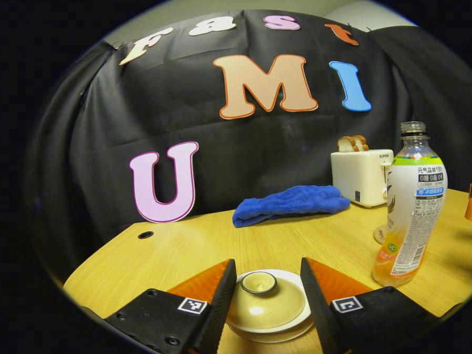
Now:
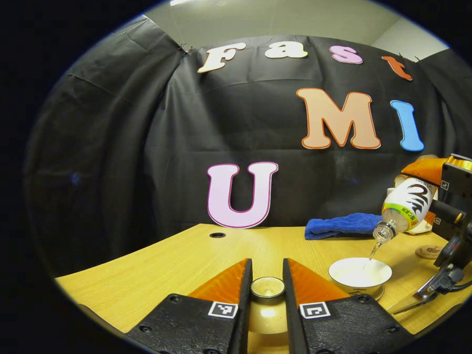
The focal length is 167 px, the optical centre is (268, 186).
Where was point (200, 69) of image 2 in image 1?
[122, 61]
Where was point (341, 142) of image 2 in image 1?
[268, 107]
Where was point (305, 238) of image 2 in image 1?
[234, 226]
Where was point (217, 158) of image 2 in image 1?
[137, 148]
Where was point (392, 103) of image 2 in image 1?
[331, 63]
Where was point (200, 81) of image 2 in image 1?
[121, 72]
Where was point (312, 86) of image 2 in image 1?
[233, 54]
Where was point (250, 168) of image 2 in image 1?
[169, 152]
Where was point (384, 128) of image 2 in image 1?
[321, 89]
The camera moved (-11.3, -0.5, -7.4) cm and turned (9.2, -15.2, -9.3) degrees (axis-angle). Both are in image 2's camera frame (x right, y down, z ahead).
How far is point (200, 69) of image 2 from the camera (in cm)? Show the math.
Same point in image 1: (122, 61)
Lens distortion: too large to triangulate
Depth by eye ~ 71.6 cm
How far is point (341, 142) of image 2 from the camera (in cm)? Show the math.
Same point in image 1: (268, 107)
Lens distortion: too large to triangulate
Depth by eye ~ 63.5 cm
